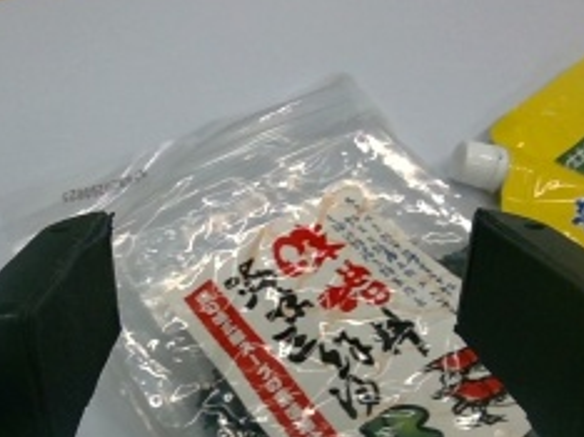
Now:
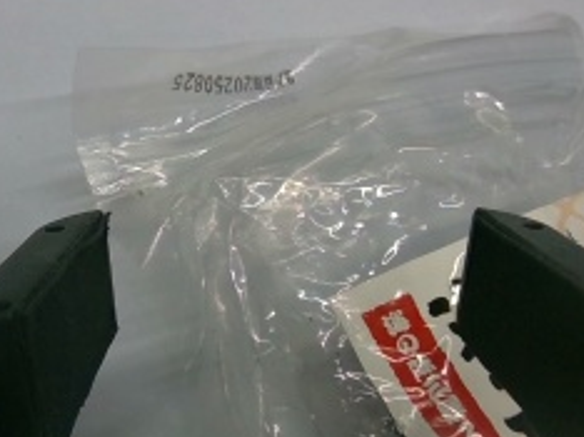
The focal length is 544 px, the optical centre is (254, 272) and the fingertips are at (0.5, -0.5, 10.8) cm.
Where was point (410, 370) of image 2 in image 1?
[214, 323]
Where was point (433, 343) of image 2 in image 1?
[226, 303]
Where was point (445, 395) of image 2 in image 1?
[233, 331]
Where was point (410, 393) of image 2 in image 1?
[214, 336]
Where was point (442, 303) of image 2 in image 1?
[233, 280]
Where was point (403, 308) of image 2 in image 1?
[207, 288]
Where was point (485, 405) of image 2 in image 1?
[259, 331]
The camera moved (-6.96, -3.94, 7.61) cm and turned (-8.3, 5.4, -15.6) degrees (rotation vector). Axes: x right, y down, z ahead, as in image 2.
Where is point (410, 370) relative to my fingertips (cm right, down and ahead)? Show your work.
Same point in image 1: (214, 323)
Lens distortion: small
Corrected for the turn = (214, 323) rotated by (8.3, -5.4, 15.6) degrees = (161, 225)
Shift in x = 161 − 410 = -249 px
Pixels from centre = 161 − 254 = -93 px
Depth = (focal length × move right − pixels from centre × move ahead) / shift = (544 × (-6.96) − (-93) × 7.61) / (-249) = (-3786.24 − (-707.73)) / (-249) = -3078.51 / (-249) = 12.4 cm
Right of the camera = (x − centre x) × depth / focal length = (410 − 254) × 12.4 / 544 = 3.6 cm
Down from the camera = (y − centre y) × depth / focal length = (370 − 272) × 12.4 / 544 = 2.2 cm
Offset = (right, down, depth) − fingertips = (3.6, 2.2, 12.4) − (0.5, -0.5, 10.8) = (3.1, 2.7, 1.6) cm
Between the fingers? no
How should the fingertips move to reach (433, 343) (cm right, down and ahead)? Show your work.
Same point in image 1: (226, 303)
Lens distortion: small
Corrected for the turn = (226, 303) rotated by (8.3, -5.4, 15.6) degrees = (178, 209)
Shift in x = 178 − 433 = -255 px
Pixels from centre = 178 − 254 = -76 px
Depth = (focal length × move right − pixels from centre × move ahead) / shift = (544 × (-6.96) − (-76) × 7.61) / (-255) = (-3786.24 − (-578.36)) / (-255) = -3207.88 / (-255) = 12.6 cm
Right of the camera = (x − centre x) × depth / focal length = (433 − 254) × 12.6 / 544 = 4.1 cm
Down from the camera = (y − centre y) × depth / focal length = (343 − 272) × 12.6 / 544 = 1.6 cm
Offset = (right, down, depth) − fingertips = (4.1, 1.6, 12.6) − (0.5, -0.5, 10.8) = (3.6, 2.1, 1.8) cm
Between the fingers? no
